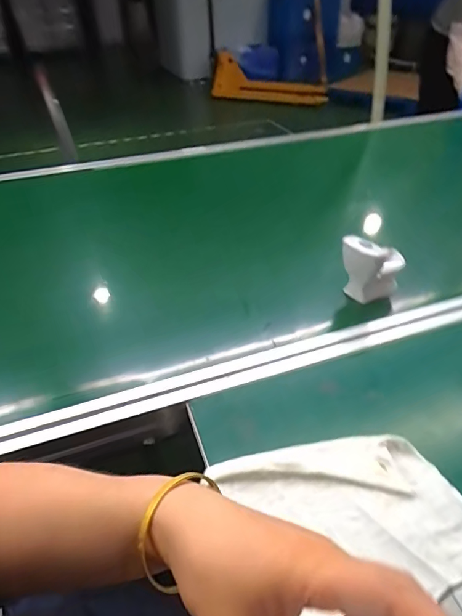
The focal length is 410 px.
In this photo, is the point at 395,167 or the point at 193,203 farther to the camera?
the point at 395,167

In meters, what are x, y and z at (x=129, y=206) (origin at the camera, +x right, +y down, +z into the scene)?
(-0.271, -0.273, 1.107)

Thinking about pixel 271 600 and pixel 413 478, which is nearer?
pixel 271 600

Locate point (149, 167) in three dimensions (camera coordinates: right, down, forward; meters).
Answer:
(-0.214, -0.370, 1.087)

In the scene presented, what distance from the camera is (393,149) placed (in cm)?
133.4

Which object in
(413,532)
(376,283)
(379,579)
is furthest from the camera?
(376,283)

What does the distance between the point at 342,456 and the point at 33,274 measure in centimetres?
91.7

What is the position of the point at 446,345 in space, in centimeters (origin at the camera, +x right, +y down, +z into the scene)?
(29.7, 5.2, 57.0)

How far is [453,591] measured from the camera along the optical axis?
273 millimetres

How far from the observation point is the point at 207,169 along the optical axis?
1140 mm

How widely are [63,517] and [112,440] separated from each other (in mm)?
208

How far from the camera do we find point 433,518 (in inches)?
15.04

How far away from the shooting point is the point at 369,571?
0.582 ft

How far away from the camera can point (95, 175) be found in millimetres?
1018

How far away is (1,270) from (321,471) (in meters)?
0.907

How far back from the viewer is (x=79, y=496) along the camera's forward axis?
0.892ft

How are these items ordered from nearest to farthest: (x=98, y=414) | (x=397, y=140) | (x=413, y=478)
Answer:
1. (x=413, y=478)
2. (x=98, y=414)
3. (x=397, y=140)

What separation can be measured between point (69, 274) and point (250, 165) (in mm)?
587

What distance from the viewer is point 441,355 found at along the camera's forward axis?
1.884 feet

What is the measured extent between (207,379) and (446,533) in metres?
0.292

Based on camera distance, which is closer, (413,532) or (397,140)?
(413,532)

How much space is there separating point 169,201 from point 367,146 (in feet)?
2.101

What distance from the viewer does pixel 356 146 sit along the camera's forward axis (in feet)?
4.081
